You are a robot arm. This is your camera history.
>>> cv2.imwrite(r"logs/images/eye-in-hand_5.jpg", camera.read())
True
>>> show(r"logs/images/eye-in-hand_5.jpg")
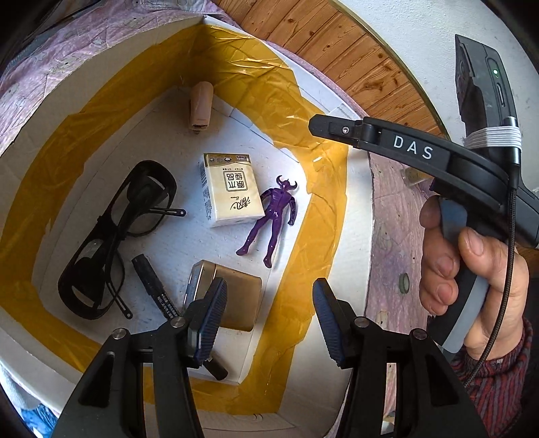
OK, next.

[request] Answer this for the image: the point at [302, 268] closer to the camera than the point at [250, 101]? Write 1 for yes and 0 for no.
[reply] 1
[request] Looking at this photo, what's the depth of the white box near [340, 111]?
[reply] 0.203 m.
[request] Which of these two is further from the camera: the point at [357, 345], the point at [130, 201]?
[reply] The point at [130, 201].
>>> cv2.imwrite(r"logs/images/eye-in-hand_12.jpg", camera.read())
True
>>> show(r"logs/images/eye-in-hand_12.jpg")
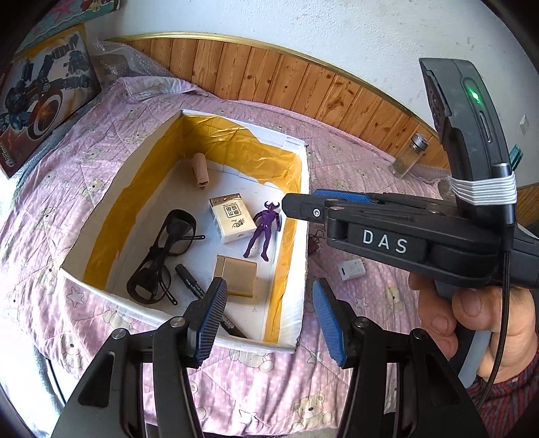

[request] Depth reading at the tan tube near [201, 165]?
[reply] 0.344 m.
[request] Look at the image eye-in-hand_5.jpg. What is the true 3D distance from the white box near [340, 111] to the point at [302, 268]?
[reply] 0.180 m.
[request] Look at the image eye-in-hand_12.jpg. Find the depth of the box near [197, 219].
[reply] 0.323 m.
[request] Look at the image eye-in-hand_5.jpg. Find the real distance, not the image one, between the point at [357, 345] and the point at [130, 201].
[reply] 0.180 m.
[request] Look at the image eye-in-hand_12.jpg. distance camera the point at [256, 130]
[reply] 0.315 m.
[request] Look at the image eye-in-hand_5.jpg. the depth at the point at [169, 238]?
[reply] 0.177 m.
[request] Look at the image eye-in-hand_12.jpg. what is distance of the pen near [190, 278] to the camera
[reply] 0.256 m.
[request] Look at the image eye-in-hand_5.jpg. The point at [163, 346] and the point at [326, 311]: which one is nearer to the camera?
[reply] The point at [163, 346].
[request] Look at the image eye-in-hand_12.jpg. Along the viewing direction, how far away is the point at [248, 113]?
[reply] 0.571 m.
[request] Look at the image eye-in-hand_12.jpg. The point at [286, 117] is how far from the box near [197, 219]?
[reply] 0.506 m.
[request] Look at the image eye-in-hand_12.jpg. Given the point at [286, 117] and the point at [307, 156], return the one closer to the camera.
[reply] The point at [307, 156].
